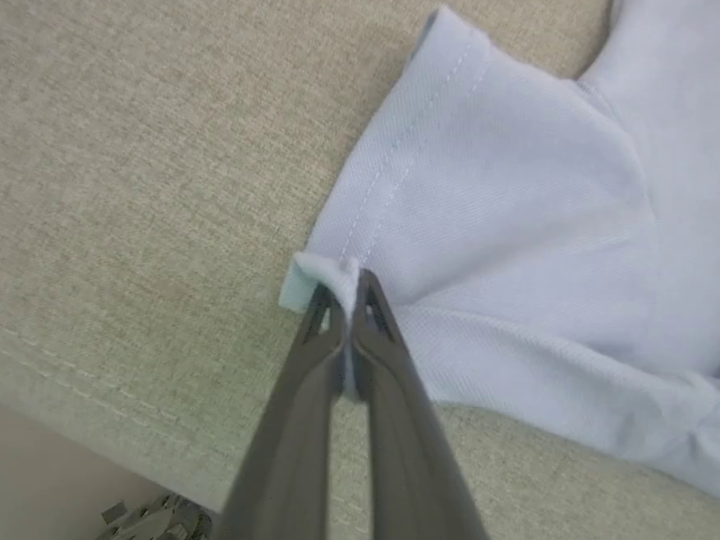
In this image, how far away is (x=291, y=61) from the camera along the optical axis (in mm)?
124

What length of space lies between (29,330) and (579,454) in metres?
0.175

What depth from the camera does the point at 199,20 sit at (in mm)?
118

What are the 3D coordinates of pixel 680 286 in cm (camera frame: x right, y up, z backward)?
(11.5, -0.6, -14.8)

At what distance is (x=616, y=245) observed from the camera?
0.135 m

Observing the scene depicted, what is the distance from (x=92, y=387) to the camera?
0.353 ft

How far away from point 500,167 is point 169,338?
113 millimetres

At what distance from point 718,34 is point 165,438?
0.859ft

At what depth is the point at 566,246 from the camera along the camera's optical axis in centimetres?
13.0

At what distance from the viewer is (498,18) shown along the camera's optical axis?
14.9cm

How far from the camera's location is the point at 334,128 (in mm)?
125

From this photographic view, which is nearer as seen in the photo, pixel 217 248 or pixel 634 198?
pixel 217 248

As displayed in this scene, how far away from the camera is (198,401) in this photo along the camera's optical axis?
0.370ft

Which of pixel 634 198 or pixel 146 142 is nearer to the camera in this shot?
pixel 146 142

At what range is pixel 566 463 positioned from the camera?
13.9 centimetres

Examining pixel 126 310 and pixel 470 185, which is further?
pixel 470 185

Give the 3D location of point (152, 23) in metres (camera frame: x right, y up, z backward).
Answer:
(-0.064, 0.076, -0.114)

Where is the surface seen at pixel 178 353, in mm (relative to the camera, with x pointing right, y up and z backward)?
(-52, -24, -111)

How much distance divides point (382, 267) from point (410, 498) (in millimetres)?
73

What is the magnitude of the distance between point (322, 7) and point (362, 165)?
58 mm

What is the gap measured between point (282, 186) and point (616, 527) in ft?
0.532
